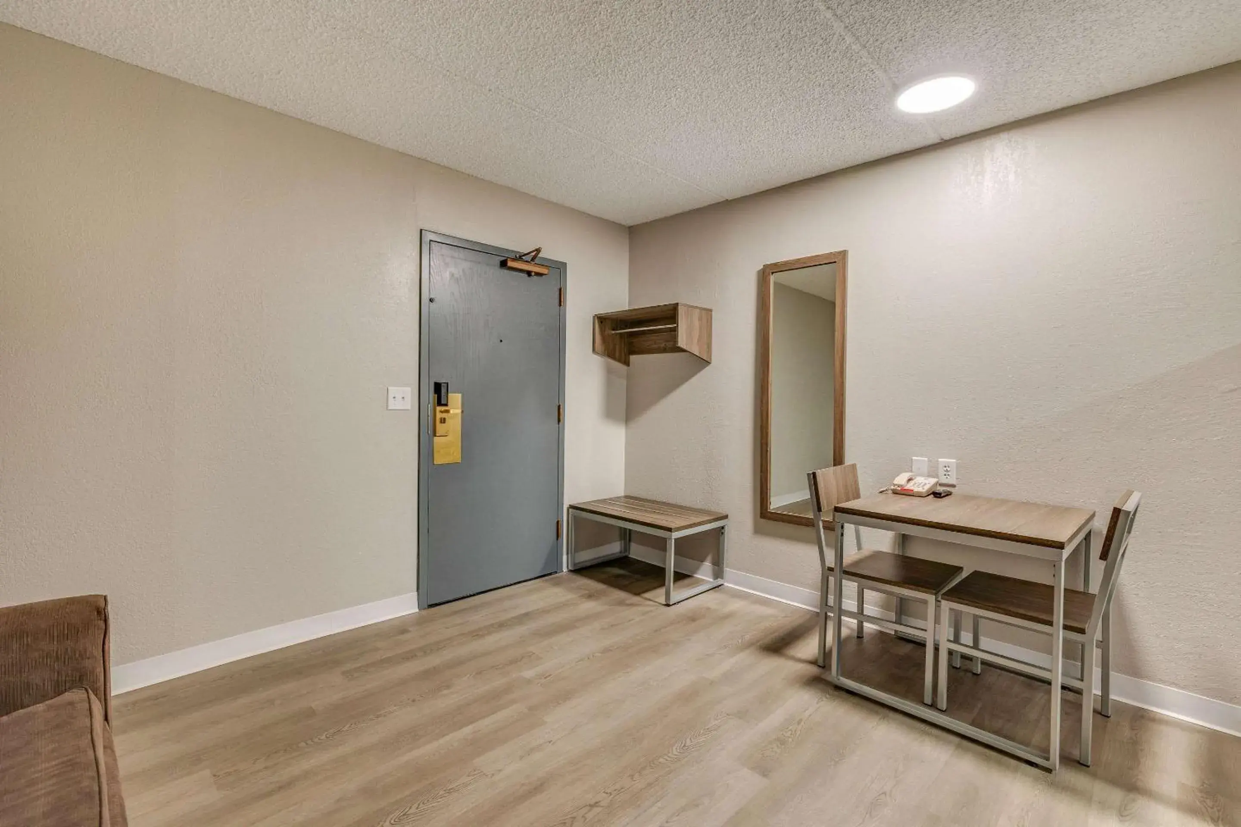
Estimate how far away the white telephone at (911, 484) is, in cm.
260.2
